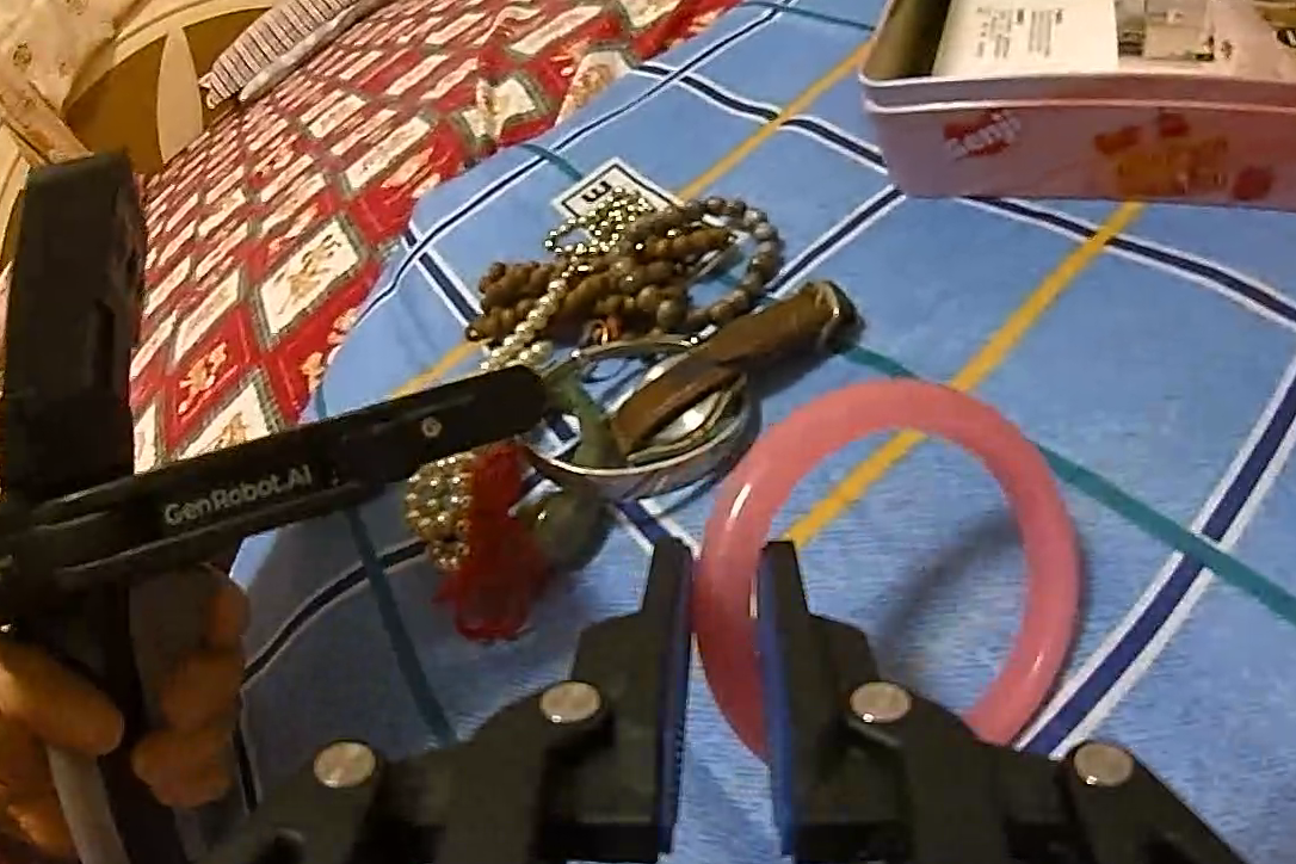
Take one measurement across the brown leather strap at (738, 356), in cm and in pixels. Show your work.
Actual size ≈ 7.8 cm
Opposite edges: (613, 423), (848, 298)
Size in the image = √((848 - 613)² + (423 - 298)²) = 266 px
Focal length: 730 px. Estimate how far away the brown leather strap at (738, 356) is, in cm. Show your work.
Distance = focal length · actual size / size in the image = 730 · 7.8 / 266 = 21.4 cm
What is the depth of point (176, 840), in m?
0.126
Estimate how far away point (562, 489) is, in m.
0.202
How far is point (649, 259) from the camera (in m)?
0.248
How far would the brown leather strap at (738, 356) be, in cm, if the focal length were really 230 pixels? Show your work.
Distance = focal length · actual size / size in the image = 230 · 7.8 / 266 = 6.7 cm
